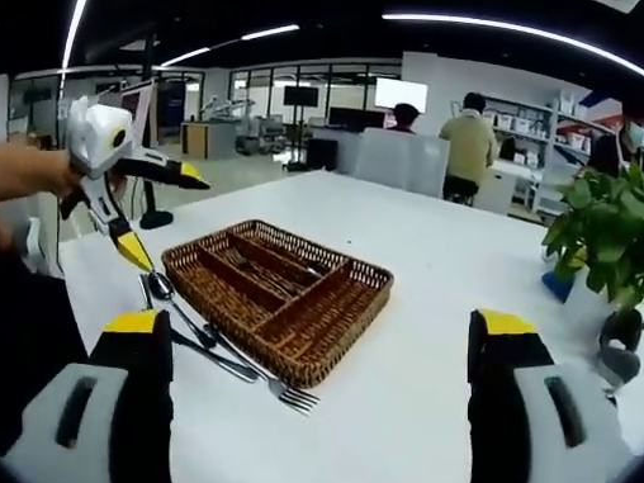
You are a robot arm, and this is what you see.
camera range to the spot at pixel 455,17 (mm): 2294
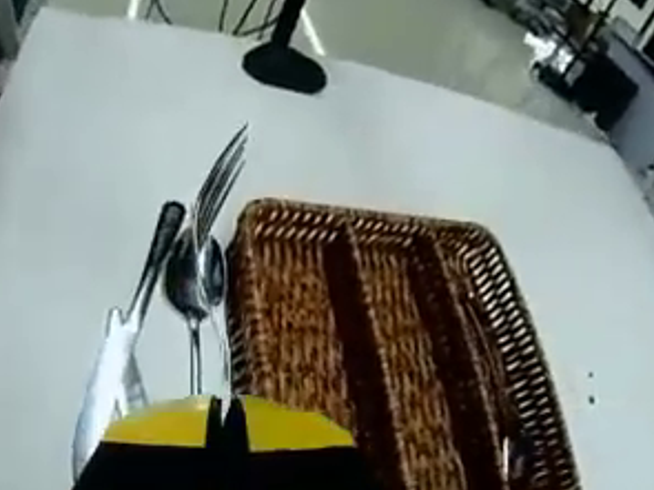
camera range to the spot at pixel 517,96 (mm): 3348
